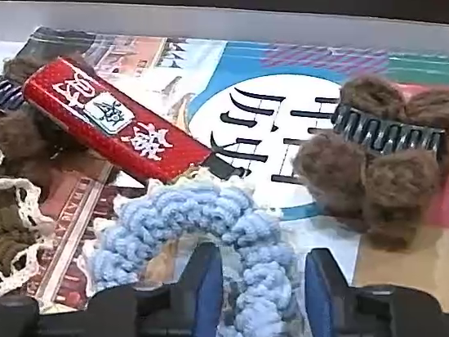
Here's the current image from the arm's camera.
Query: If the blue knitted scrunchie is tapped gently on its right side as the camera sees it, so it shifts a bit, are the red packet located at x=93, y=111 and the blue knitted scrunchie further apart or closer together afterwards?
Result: Closer together.
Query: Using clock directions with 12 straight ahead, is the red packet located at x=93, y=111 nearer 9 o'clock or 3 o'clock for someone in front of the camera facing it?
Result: 3 o'clock.
